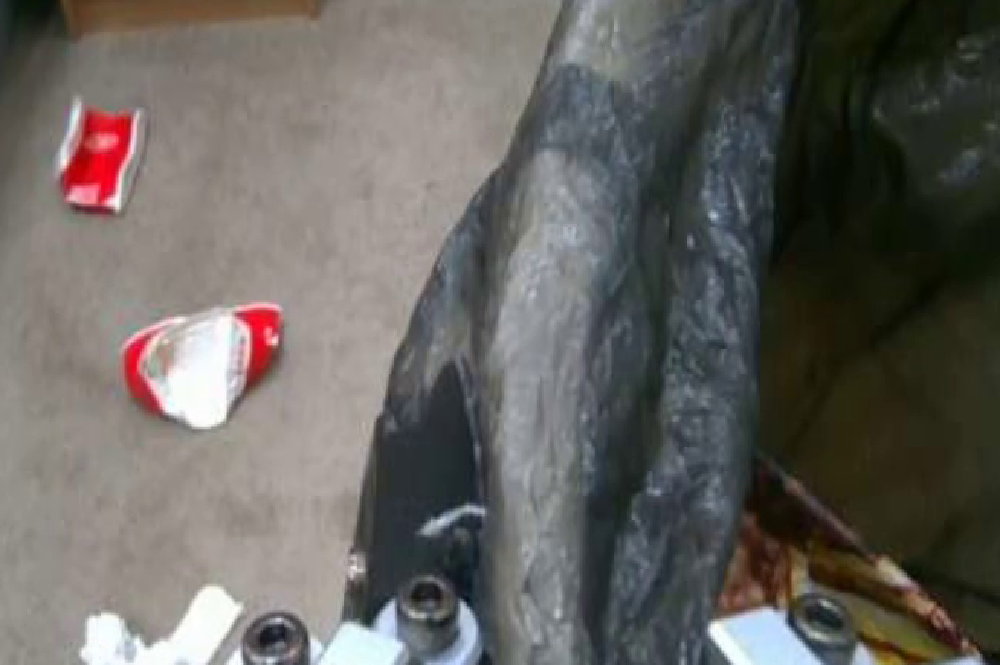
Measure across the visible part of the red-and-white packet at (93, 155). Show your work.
True size ≈ 10.3 cm
Endpoints: (58, 149), (138, 164)
Apparent size = √((138 - 58)² + (164 - 149)²) = 81 px
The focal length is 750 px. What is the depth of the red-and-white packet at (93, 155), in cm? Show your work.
Distance from the camera = focal length × true size / apparent size = 750 × 10.3 / 81 = 95.4 cm
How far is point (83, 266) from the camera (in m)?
0.863
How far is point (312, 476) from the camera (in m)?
0.669
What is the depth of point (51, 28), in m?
1.197
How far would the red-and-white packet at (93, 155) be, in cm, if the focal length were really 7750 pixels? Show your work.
Distance from the camera = focal length × true size / apparent size = 7750 × 10.3 / 81 = 985.5 cm
